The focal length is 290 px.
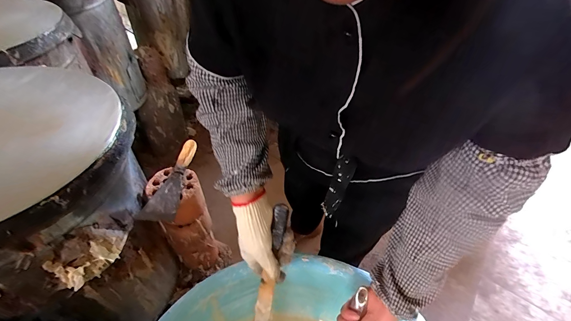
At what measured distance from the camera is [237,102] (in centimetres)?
41.1

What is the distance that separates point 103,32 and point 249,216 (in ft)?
3.349

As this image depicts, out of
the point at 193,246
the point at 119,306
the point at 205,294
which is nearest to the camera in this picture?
the point at 205,294

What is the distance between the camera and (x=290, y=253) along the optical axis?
462 millimetres

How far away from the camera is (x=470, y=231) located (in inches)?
13.99

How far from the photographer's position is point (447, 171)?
0.351 meters

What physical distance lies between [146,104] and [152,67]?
0.576ft

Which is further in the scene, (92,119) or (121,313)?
(121,313)

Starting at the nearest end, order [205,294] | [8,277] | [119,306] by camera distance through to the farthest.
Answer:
[8,277], [205,294], [119,306]

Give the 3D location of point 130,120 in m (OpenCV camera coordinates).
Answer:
(-0.258, -0.066, 0.486)

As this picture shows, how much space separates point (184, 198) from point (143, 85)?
1.000 metres

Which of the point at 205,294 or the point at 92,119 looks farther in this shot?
the point at 205,294

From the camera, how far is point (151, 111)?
4.668 ft

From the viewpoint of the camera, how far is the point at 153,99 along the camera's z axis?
141.6 centimetres

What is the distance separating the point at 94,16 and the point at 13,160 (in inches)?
33.37

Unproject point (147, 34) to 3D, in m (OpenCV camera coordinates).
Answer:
(-0.636, -0.581, 1.352)

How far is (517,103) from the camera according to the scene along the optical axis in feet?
0.751

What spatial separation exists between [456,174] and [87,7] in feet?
3.888

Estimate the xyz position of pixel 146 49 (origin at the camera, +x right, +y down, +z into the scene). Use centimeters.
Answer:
(-64.8, -51.7, 137.3)

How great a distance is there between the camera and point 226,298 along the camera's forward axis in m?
0.549

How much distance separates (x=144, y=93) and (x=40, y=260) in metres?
1.104

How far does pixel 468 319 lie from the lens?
1113 mm

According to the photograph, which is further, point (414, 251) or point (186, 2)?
point (186, 2)
